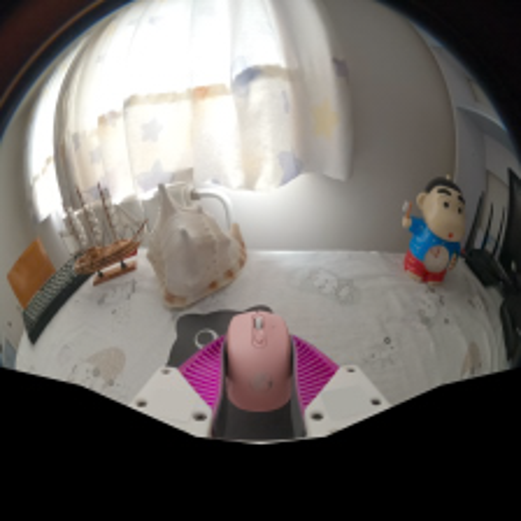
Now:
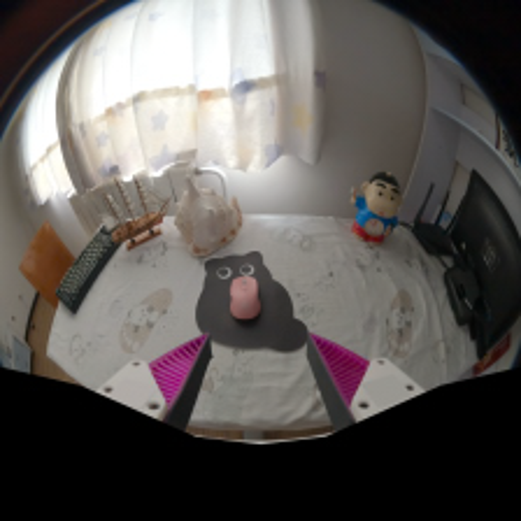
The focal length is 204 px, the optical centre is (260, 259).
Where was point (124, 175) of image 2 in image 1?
[113, 196]
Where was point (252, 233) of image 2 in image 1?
[260, 277]
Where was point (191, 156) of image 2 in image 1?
[189, 177]
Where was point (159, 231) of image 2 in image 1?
[133, 266]
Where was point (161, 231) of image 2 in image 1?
[136, 266]
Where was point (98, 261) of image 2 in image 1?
[61, 292]
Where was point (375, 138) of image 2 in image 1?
[411, 148]
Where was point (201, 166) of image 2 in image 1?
[198, 187]
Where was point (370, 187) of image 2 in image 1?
[430, 197]
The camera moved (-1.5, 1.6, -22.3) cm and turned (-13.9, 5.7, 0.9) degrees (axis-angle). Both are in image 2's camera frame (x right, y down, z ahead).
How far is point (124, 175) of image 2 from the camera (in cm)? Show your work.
Same point in image 1: (113, 196)
Lens distortion: too large to triangulate
Estimated depth ≈ 68.6 cm
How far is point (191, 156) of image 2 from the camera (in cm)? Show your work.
Same point in image 1: (189, 177)
Lens distortion: too large to triangulate
Estimated depth ≈ 71.0 cm
